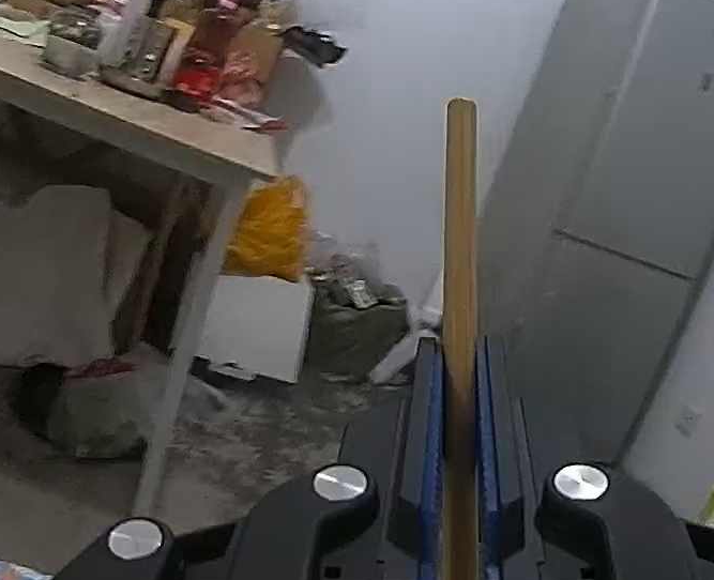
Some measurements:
Tell me which of the point at (x=89, y=171) and the point at (x=314, y=250) is more distant from the lens. Use a full sentence. Answer: Checking the point at (x=89, y=171) against the point at (x=314, y=250), the farther from the camera turns out to be the point at (x=314, y=250).
depth from camera for the point at (x=511, y=130)
Use a full sentence. Answer: The point at (x=511, y=130) has a depth from the camera of 240 centimetres.
At what distance from the camera does the point at (x=162, y=115) appear? Use a full sentence. Answer: The camera sees the point at (x=162, y=115) at a depth of 119 centimetres.
Which is nearer to the camera, would you say: the point at (x=15, y=131) or the point at (x=649, y=447)? Use a full sentence. Answer: From the camera's viewpoint, the closer of the point at (x=15, y=131) and the point at (x=649, y=447) is the point at (x=15, y=131).
Quick one: depth of the point at (x=2, y=30)? Use a full sentence. Answer: Seen from the camera, the point at (x=2, y=30) lies at a depth of 144 centimetres.
Let me check the distance from the point at (x=649, y=447) to the point at (x=15, y=131). Use a full sentence. Answer: Going straight from the point at (x=649, y=447) to the point at (x=15, y=131) covers 239 centimetres.
